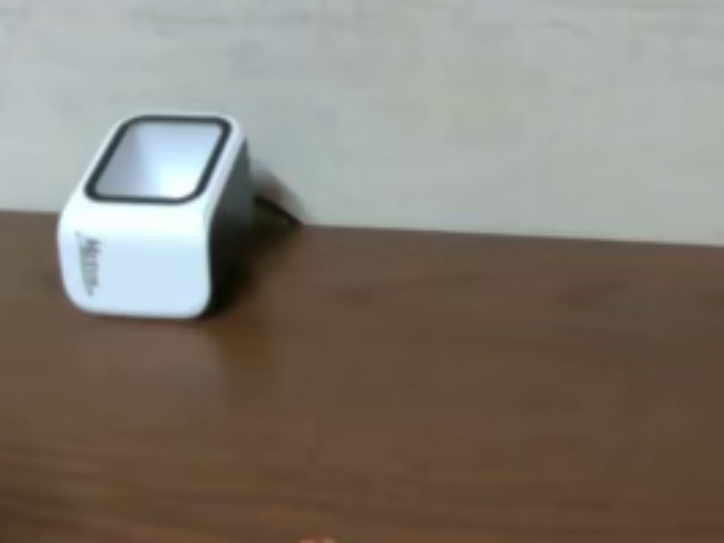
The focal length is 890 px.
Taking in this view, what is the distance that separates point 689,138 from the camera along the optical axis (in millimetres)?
541

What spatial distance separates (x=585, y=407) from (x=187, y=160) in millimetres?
274

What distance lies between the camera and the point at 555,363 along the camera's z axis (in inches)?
17.49

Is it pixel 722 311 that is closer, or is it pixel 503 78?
pixel 722 311

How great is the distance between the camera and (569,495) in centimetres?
35.3

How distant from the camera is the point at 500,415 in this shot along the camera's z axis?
408 mm

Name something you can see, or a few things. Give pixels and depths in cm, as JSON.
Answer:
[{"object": "plain pale wall", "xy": [703, 26], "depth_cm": 51.4}]

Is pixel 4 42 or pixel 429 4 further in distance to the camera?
pixel 4 42

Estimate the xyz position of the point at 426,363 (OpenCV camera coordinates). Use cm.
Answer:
(3.4, 4.7, 45.4)

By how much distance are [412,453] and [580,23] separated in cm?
29.1

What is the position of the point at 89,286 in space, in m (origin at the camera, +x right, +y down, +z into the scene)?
(-0.149, 0.010, 0.516)

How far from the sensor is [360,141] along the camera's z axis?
598mm

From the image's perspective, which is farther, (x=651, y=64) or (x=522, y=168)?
(x=522, y=168)

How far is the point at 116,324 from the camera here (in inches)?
20.27

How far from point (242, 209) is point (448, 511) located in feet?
0.87

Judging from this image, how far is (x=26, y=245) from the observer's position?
2.051 feet

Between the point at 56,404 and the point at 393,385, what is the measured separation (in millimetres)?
163

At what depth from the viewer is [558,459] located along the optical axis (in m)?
0.37
